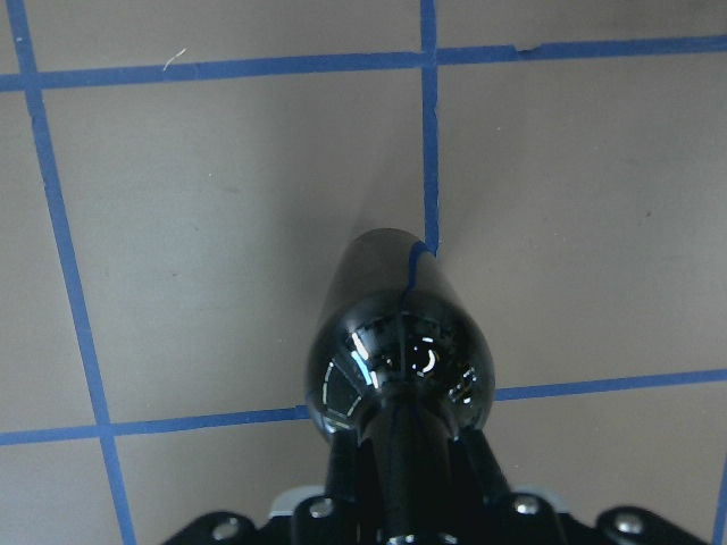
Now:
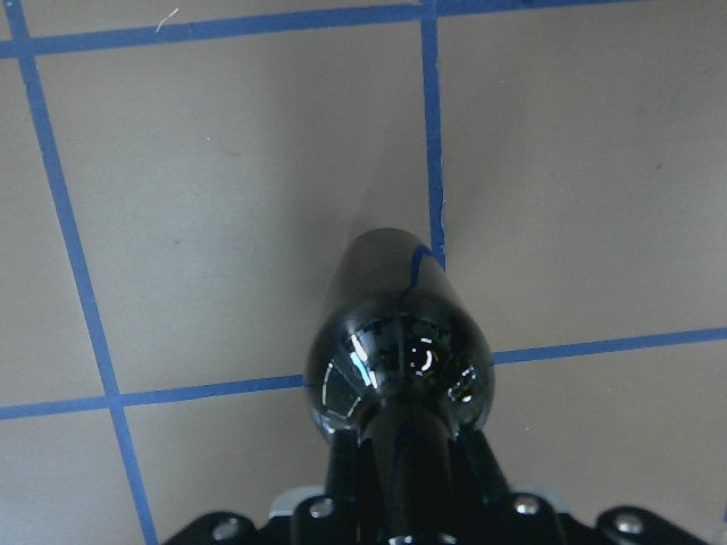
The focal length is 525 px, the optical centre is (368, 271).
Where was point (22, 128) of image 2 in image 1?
[25, 159]
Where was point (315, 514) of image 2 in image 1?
on the gripper
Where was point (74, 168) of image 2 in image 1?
[75, 200]
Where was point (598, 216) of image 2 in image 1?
[589, 259]
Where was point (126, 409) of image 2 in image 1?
[117, 439]
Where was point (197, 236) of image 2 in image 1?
[195, 269]
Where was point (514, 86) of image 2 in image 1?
[510, 133]
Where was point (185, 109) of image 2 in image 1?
[188, 146]
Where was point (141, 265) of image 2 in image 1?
[138, 296]
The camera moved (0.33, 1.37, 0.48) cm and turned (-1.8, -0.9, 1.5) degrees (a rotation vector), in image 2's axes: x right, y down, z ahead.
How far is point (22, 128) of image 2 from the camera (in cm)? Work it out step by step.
In image 1: (25, 159)
Lens distortion: small
Corrected for the turn = (25, 159) rotated by (1.8, 0.9, -1.5) degrees = (31, 152)
Disparity in y = 152 − 128 = 24 px
Pixels from centre = 152 − 271 = -119 px
Depth = (focal length × move down − pixels from centre × move ahead) ÷ disparity = (525 × 1.37 − (-119) × 0.48) ÷ 24 = (719.25 − (-57.12)) ÷ 24 = 776.37 ÷ 24 = 32.3 cm
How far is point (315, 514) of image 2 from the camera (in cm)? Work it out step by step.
In image 1: it moves with the camera, so can't triangulate
Depth by eye ≈ 11.1 cm
